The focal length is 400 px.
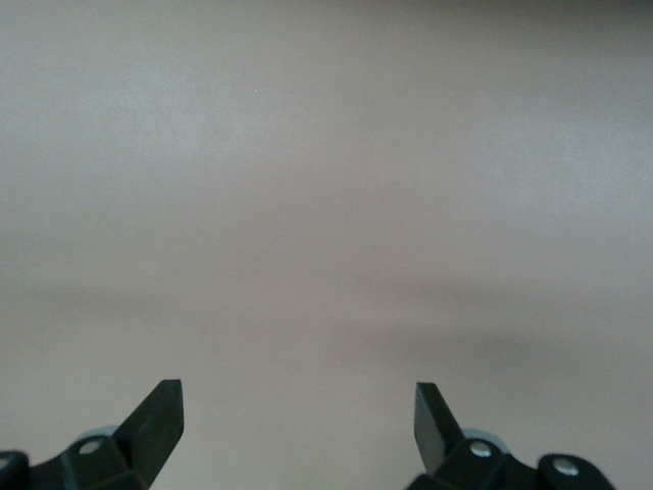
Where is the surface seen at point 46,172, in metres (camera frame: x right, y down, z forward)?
(-0.407, -0.107, 0.563)

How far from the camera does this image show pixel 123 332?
0.600 m

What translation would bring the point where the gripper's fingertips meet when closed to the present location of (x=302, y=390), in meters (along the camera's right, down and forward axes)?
(-0.030, 0.164, 0.448)

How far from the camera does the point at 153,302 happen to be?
1.944 feet

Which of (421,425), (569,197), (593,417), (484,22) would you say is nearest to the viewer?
(421,425)

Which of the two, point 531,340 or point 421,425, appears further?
point 531,340

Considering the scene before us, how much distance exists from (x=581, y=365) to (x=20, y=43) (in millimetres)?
932

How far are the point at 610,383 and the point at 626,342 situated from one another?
2.71 inches

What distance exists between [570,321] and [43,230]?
797 millimetres

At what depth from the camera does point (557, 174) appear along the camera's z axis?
0.556 metres

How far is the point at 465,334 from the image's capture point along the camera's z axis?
59.5 centimetres

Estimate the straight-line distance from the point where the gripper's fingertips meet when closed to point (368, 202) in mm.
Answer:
425

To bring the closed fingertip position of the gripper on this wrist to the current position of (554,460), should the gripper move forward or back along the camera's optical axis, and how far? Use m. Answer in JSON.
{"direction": "back", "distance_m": 0.065}

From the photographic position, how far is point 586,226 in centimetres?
56.7

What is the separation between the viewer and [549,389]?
60.7 centimetres

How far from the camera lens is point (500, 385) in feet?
1.989

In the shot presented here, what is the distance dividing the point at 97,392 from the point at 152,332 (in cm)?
13.8

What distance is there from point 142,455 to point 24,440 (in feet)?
2.345

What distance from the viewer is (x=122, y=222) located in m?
0.574

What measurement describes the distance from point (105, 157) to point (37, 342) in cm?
30.8

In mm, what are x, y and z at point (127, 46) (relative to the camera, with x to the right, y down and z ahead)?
(-276, -273, 534)

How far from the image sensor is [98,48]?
0.535 meters

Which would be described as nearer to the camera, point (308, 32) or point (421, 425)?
point (421, 425)

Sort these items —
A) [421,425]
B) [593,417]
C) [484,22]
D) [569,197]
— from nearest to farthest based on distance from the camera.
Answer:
[421,425]
[484,22]
[569,197]
[593,417]

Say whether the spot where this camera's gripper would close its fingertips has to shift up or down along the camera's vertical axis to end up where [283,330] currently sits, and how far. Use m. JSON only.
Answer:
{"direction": "down", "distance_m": 0.067}

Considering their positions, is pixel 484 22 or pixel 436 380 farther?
pixel 436 380

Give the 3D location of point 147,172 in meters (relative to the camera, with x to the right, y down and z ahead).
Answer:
(-0.260, -0.107, 0.561)
